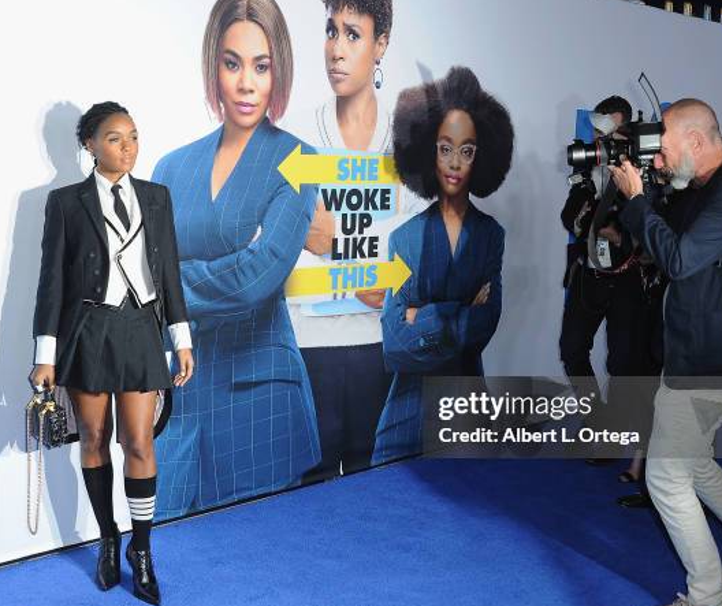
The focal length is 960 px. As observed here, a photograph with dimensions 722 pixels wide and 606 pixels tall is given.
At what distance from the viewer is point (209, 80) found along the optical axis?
3834mm

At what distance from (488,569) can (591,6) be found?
334 centimetres

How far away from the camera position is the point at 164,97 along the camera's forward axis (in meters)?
3.68

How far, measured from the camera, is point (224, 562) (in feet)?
11.5

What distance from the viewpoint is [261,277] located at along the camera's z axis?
4.10 m

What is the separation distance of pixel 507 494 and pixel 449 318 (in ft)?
3.30

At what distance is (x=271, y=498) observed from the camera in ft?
13.8

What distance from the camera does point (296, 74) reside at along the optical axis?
415cm

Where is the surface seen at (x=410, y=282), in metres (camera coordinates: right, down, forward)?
(0.25, -0.10, 4.76)

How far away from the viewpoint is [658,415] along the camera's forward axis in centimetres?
300

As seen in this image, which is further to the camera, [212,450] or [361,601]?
[212,450]

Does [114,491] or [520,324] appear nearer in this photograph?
[114,491]

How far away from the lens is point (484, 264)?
508 centimetres

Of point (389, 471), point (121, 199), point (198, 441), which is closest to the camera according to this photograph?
point (121, 199)

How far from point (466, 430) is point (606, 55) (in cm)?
228

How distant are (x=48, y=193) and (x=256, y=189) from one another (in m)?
0.99

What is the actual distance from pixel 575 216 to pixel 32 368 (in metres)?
2.65

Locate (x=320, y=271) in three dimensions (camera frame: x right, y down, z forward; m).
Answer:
(-0.18, -0.14, 4.36)

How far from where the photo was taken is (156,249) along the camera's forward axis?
3.21m

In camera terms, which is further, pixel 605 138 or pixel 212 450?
pixel 212 450

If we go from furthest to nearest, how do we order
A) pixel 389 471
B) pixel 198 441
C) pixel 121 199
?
pixel 389 471, pixel 198 441, pixel 121 199

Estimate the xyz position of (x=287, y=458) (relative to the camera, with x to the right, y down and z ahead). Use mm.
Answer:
(-328, 699, 4299)

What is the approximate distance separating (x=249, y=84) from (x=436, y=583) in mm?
2107
